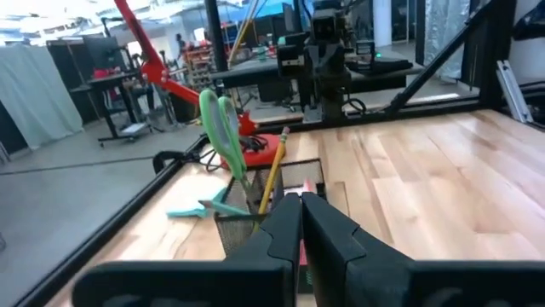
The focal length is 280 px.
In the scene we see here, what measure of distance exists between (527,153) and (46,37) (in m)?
5.837

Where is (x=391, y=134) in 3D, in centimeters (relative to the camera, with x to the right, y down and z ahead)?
(25.9, -4.9, 61.1)

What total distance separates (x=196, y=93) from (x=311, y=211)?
0.549m

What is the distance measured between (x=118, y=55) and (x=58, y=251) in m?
3.213

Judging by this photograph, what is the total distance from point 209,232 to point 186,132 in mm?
3712

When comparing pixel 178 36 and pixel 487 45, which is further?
pixel 178 36

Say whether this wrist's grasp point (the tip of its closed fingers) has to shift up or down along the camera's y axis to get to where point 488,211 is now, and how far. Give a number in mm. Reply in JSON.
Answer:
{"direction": "down", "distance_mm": 49}

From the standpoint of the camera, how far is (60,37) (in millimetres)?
4337

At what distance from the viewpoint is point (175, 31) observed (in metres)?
4.158

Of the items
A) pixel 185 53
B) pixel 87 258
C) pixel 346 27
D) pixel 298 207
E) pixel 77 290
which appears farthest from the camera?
pixel 185 53

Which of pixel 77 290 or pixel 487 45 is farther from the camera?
pixel 487 45

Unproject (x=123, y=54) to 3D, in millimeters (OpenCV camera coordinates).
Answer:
(-2257, -1528, 4088)

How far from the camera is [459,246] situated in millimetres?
300

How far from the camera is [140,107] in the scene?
159.60 inches

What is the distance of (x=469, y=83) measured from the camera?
2.228 ft

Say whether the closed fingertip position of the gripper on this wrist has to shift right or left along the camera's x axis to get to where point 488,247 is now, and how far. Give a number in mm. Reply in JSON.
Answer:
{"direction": "right", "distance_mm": 218}

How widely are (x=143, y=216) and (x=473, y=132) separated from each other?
64.7 centimetres

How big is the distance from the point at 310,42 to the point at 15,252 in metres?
2.498

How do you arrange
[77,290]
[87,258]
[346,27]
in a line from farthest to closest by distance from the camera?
[346,27] → [87,258] → [77,290]

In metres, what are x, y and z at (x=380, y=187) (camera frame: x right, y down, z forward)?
(0.164, 0.048, 0.429)

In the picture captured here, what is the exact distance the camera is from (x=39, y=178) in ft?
10.746

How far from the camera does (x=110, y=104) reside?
12.901ft

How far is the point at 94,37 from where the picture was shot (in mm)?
3937

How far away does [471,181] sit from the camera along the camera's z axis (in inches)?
15.77

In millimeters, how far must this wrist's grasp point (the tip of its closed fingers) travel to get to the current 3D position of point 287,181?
358

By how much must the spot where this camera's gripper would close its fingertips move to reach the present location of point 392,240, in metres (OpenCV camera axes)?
(0.129, 0.081, 0.216)

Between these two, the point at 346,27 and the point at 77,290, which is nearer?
the point at 77,290
